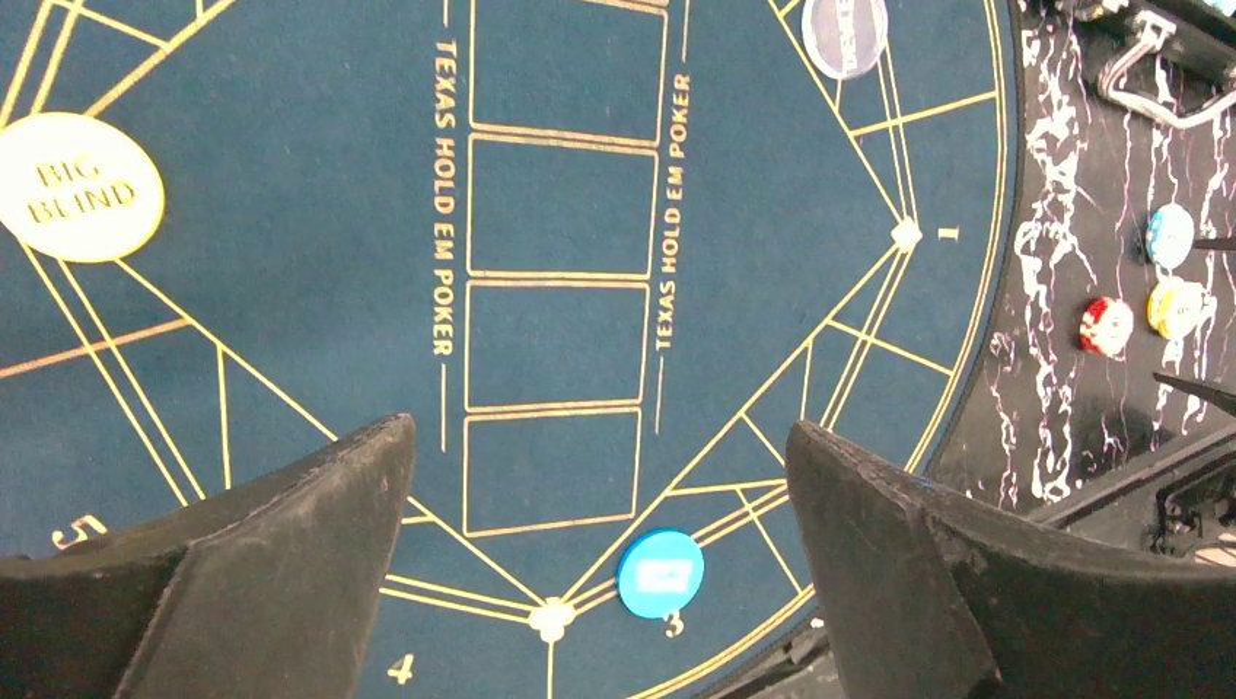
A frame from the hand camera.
1. What does the blue button disc at [662, 559] measure across?
1. 0.092 m
2. 0.051 m
2
2. Which of the two, the round yellow plastic button disc at [83, 197] or the blue button disc at [662, 559], is further from the camera?
1. the blue button disc
2. the round yellow plastic button disc
1
